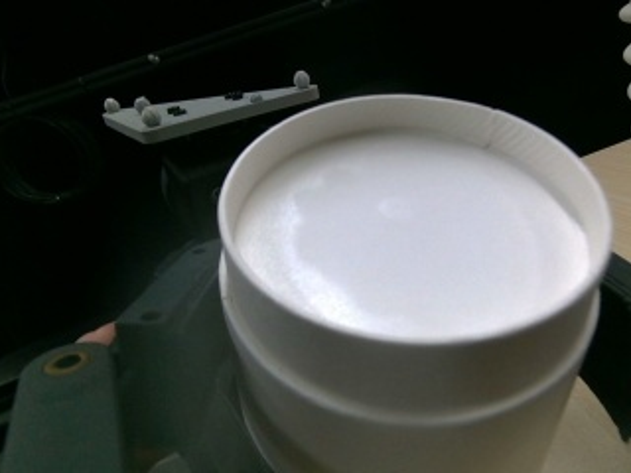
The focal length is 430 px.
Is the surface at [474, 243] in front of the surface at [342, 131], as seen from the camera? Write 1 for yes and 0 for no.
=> 1
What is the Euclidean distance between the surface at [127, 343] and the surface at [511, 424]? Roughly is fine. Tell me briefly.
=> My estimate is 6 cm.
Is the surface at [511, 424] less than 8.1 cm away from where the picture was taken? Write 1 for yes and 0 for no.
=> 1
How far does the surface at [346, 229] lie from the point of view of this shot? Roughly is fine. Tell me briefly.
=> Maybe 8 cm.
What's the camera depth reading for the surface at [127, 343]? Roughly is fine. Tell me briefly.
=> 7 cm.
